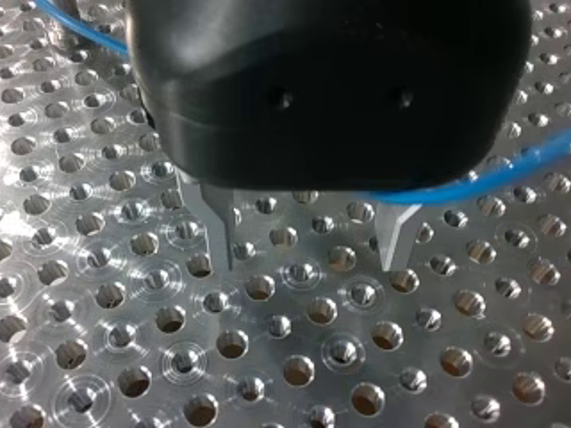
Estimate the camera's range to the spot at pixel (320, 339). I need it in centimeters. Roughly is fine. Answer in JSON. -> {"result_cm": 16}
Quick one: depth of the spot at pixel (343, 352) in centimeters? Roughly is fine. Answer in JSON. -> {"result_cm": 16}
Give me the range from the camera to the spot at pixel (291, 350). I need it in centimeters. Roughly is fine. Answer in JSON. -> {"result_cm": 15}
